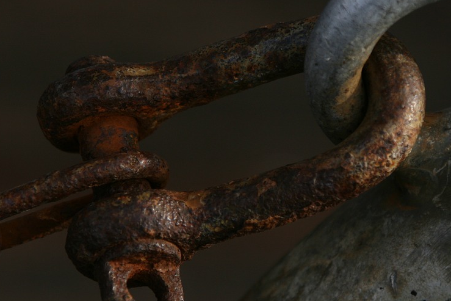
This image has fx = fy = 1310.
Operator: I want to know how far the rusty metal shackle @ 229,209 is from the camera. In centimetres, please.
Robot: The camera sees the rusty metal shackle @ 229,209 at a depth of 17.1 centimeters.
